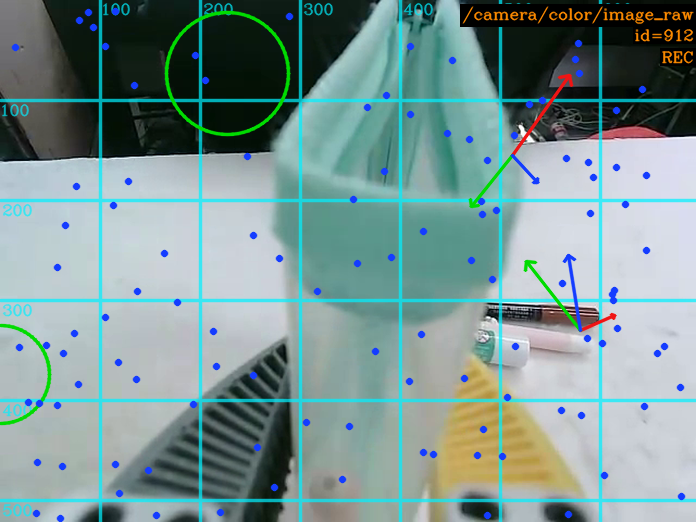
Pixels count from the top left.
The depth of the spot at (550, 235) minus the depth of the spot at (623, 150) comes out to -10.4 cm.
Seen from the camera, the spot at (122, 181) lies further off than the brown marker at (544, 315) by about 12.9 cm.
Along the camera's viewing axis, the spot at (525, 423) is 9.9 cm out.
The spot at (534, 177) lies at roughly 45.3 cm from the camera.
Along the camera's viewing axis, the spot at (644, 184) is 44.6 cm out.
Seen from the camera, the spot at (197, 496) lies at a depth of 8.1 cm.
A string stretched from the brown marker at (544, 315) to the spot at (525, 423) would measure 23.7 cm.
